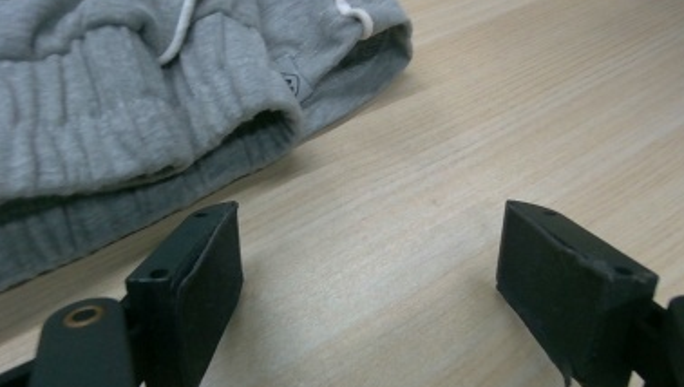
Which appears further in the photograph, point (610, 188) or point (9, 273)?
point (610, 188)

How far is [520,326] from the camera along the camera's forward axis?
10.4cm

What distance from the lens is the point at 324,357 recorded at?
0.10 metres

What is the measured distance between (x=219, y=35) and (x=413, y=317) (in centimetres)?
10.1

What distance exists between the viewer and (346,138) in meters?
0.14

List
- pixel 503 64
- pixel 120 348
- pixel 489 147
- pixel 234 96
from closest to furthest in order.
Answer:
pixel 120 348, pixel 234 96, pixel 489 147, pixel 503 64

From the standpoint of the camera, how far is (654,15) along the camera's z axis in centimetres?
17.7

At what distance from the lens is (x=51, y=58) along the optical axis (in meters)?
0.10

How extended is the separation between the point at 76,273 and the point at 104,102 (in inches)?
1.93

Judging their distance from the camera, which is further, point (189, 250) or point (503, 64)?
point (503, 64)

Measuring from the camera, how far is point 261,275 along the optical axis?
110 mm

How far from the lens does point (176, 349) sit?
0.208 feet

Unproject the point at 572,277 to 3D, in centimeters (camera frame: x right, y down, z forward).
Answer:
(4.1, 1.5, 6.9)

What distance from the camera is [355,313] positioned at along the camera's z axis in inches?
4.14

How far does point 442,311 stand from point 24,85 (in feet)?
0.40

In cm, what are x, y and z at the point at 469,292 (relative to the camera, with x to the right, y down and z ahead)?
(3.5, 2.7, 10.9)

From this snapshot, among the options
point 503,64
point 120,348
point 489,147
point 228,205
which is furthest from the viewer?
point 503,64

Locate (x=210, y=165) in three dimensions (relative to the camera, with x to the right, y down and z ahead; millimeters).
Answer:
(-40, -8, 118)

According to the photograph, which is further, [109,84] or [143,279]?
[109,84]

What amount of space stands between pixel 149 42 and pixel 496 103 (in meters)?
0.12

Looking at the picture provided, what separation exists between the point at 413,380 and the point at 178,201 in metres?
0.08

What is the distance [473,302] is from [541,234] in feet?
0.12

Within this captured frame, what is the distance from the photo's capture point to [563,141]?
138 millimetres
